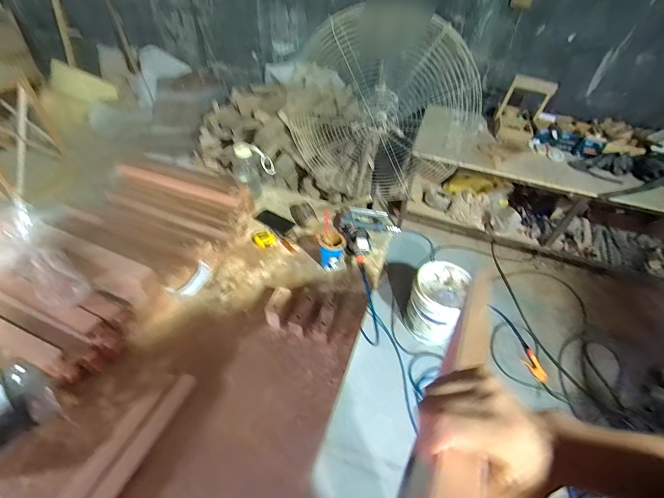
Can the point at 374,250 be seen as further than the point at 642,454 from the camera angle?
Yes

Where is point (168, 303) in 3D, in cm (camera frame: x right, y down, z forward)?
(-49.2, 16.4, 95.3)

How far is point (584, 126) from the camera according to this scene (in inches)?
79.29

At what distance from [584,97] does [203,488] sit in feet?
9.657

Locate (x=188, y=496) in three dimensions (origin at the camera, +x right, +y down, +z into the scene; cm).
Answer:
(-30.0, 51.7, 66.4)

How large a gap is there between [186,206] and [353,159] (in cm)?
110.4

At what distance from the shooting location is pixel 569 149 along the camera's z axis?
1.926m

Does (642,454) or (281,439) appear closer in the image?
(642,454)

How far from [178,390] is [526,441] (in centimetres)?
78.5

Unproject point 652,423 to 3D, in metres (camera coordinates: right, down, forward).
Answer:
(1.505, 0.819, 1.490)

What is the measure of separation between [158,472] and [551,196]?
243.8cm

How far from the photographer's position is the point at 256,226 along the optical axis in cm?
125.2

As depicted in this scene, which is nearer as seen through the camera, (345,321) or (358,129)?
(345,321)

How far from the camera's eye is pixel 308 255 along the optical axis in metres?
1.143

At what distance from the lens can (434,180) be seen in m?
2.108

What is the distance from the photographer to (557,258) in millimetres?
2051

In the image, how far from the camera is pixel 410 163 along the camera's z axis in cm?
209.0

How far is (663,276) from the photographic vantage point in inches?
76.33

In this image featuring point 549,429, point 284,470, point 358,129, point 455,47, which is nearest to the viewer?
point 549,429

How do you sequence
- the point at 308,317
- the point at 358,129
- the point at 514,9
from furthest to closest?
the point at 514,9
the point at 358,129
the point at 308,317

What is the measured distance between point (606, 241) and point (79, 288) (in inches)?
103.91

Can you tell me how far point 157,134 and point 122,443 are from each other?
7.370 feet

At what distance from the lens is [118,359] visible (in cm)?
83.8
